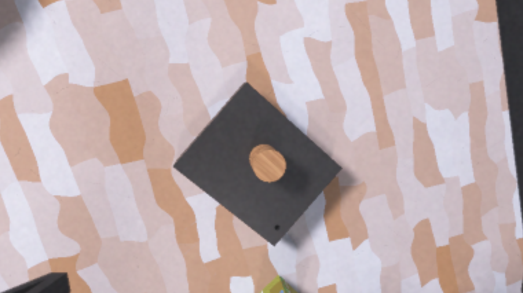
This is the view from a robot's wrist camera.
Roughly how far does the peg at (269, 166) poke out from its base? approx. 0.03 m
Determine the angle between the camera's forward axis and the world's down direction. approx. 10 deg
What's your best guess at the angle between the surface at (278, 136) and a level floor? approx. 0 deg
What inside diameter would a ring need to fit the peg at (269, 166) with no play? approx. 0.02 m
